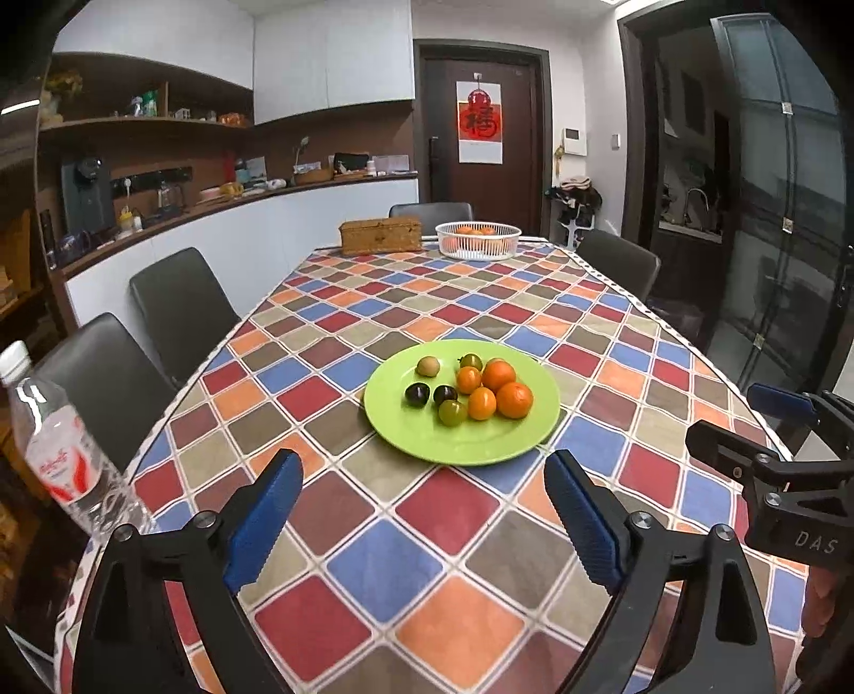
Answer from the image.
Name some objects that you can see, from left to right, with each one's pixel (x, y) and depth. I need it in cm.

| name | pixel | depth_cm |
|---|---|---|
| dark gray chair | [185, 311] | 85.0 |
| brown wicker box | [400, 234] | 96.1 |
| green plate | [419, 433] | 32.7 |
| dark gray chair | [432, 214] | 128.5 |
| green cherry tomato | [452, 413] | 32.8 |
| orange fruit | [468, 378] | 36.7 |
| green cherry tomato | [472, 360] | 40.4 |
| orange fruit | [482, 402] | 33.2 |
| orange fruit | [498, 373] | 36.2 |
| white plastic basket | [502, 245] | 85.6 |
| orange fruit | [514, 400] | 32.9 |
| white intercom | [574, 141] | 180.2 |
| dark gray chair | [630, 265] | 69.5 |

